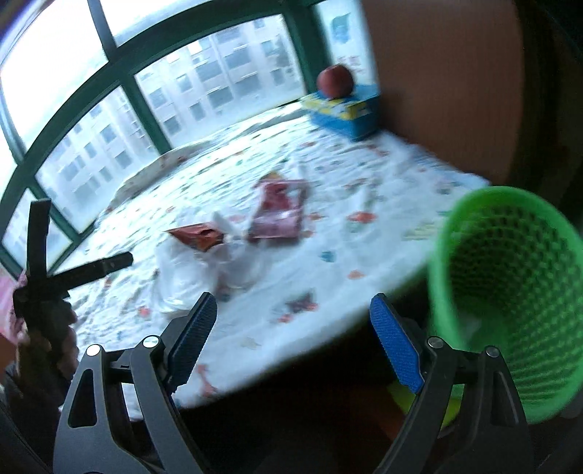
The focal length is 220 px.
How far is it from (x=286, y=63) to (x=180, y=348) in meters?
0.900

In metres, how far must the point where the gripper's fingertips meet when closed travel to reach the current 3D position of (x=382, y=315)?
0.052

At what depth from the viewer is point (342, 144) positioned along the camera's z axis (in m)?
0.447

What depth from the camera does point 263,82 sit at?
2.230 ft

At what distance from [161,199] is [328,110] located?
0.504 m

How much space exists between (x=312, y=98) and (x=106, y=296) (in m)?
0.683

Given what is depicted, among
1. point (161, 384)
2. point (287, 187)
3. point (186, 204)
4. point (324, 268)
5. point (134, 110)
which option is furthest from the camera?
point (134, 110)

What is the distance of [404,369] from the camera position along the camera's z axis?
0.223 ft

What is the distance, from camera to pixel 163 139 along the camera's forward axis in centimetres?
64.0

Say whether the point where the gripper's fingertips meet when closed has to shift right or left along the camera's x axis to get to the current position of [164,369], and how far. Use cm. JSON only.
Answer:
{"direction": "left", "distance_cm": 4.6}

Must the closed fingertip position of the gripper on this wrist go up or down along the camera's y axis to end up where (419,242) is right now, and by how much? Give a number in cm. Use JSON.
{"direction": "up", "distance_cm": 2.8}

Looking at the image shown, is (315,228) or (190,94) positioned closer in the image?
(315,228)

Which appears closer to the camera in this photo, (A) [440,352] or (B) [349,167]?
(A) [440,352]

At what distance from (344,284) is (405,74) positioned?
360 millimetres

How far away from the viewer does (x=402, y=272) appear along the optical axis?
0.216m

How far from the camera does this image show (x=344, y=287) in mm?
231

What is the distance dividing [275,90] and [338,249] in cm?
72.7

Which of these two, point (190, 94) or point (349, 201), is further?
point (190, 94)

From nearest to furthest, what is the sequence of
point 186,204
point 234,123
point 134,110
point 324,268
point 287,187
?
point 324,268 < point 287,187 < point 186,204 < point 134,110 < point 234,123

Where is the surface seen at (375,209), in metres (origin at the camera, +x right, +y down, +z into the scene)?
(0.112, -0.036, 0.294)

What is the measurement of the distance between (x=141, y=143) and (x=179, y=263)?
64.2 cm

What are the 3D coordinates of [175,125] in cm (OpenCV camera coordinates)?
(-41.9, -39.0, 64.9)

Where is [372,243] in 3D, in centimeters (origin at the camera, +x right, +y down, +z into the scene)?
(9.5, 0.9, 25.8)

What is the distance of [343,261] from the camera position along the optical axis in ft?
0.830

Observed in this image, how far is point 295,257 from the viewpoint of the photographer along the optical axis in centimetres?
28.3

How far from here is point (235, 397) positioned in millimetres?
186

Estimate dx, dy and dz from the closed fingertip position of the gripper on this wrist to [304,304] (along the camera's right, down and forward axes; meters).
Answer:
(0.011, 0.037, 0.104)
